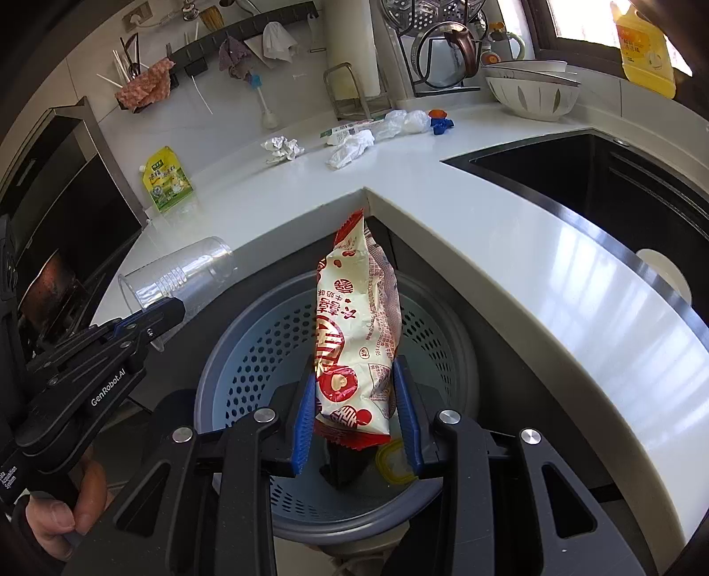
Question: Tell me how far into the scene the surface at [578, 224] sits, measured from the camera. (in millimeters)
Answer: around 149 millimeters

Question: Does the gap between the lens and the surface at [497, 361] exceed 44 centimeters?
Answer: no

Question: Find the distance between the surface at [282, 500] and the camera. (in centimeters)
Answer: around 20.5 centimeters

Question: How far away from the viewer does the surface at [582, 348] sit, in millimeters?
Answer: around 96 millimeters

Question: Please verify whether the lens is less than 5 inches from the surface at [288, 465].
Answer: yes

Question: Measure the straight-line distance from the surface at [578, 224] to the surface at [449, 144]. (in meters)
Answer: around 0.230 meters

